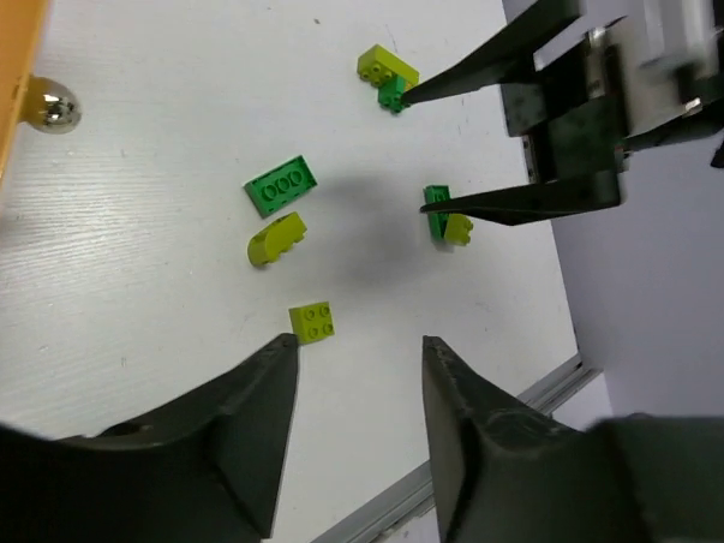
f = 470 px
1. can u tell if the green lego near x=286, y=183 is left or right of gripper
left
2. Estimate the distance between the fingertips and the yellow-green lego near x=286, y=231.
~26.5 cm
